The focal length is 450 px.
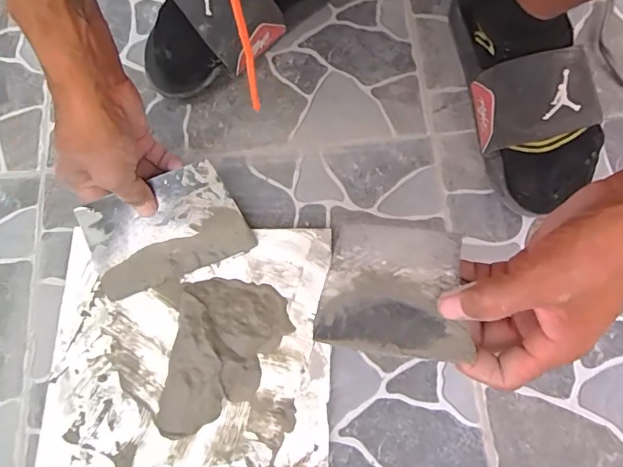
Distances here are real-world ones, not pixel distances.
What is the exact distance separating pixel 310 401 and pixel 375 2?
0.431 meters

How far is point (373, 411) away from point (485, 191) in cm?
23.9

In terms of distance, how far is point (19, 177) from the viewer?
456mm

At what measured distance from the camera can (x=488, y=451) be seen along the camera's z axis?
0.385 m

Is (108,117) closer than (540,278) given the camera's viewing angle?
No

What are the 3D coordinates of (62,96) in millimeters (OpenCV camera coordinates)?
(-174, -96, 313)

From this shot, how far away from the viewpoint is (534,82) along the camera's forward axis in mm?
393

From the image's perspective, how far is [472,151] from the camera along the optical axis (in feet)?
1.506

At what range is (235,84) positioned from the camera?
48.1cm

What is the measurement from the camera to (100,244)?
39.4cm

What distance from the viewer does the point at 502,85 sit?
0.409 m

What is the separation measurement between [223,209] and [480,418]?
294 mm

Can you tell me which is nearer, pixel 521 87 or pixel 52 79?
pixel 52 79

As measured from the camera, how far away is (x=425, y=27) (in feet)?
1.643

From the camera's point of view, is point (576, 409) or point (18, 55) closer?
point (576, 409)

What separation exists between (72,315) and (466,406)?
0.364 meters

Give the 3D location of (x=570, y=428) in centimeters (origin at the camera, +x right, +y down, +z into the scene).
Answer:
(22.4, 16.8, 38.7)

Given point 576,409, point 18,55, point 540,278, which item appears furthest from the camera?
point 18,55

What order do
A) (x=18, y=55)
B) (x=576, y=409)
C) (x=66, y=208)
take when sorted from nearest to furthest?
(x=576, y=409) → (x=66, y=208) → (x=18, y=55)

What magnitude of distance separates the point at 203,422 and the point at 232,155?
0.835 ft

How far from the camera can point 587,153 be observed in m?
0.414

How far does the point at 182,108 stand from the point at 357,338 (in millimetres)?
324

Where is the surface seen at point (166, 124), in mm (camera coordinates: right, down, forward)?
(-152, -115, 471)
